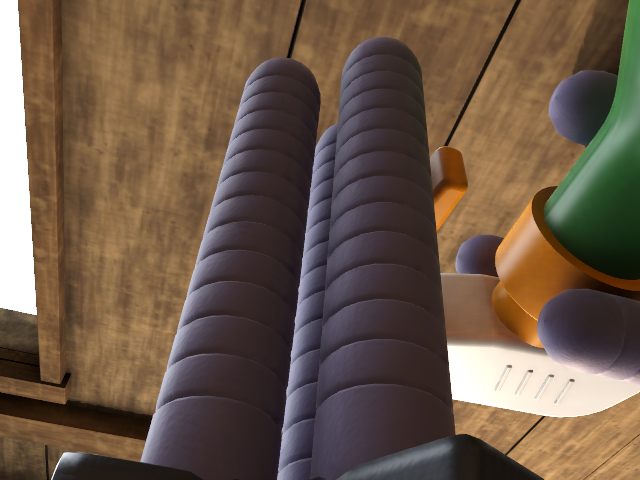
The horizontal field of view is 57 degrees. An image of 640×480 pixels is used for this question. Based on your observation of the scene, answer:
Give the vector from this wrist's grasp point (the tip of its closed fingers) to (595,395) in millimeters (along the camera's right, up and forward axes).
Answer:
(70, -76, 21)

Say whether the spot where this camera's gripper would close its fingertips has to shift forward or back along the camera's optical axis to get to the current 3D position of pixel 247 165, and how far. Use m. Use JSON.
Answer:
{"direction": "back", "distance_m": 0.036}

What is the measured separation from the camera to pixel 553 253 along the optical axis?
0.414 ft

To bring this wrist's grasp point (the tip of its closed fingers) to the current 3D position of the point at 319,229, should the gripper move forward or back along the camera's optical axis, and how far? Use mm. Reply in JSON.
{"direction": "back", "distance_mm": 23}

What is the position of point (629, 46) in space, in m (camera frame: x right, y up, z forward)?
(0.055, 0.034, 0.104)

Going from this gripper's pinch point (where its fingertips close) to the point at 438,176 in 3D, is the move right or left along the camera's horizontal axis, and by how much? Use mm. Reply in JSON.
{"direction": "right", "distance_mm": 20}

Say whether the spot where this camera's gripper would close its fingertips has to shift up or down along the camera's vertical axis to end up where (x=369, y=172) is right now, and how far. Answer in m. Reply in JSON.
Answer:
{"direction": "down", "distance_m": 0.024}

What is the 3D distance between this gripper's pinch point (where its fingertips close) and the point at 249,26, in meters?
0.480

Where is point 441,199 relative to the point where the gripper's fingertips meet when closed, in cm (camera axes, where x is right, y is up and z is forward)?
(2.1, -2.6, -1.6)

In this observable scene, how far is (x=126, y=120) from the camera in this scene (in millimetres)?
653

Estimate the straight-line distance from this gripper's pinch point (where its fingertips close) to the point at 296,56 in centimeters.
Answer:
48.3

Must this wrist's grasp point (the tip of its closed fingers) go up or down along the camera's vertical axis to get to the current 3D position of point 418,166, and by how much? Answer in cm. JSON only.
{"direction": "down", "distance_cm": 2.3}

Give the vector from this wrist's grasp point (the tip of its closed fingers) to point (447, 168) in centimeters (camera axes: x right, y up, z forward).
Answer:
(2.2, -2.0, -1.5)

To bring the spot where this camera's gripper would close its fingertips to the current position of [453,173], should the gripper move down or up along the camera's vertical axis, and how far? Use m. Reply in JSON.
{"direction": "down", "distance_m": 0.021}

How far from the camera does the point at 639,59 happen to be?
101mm

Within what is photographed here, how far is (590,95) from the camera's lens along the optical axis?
0.424 feet

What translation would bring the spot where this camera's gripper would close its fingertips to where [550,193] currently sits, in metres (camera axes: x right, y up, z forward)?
(0.051, -0.023, 0.004)
